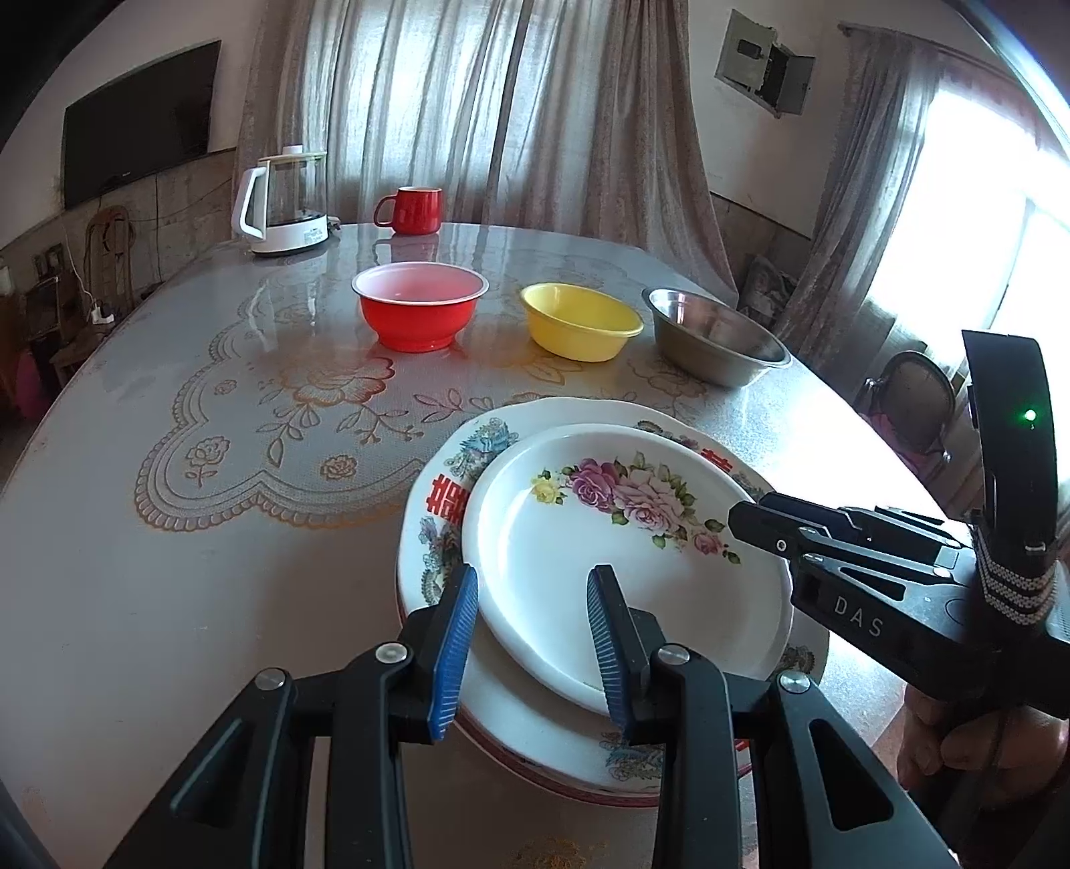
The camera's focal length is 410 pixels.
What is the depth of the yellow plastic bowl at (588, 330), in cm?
34.5
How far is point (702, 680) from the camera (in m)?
0.07
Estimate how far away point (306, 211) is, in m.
0.47
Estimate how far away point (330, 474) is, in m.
0.21
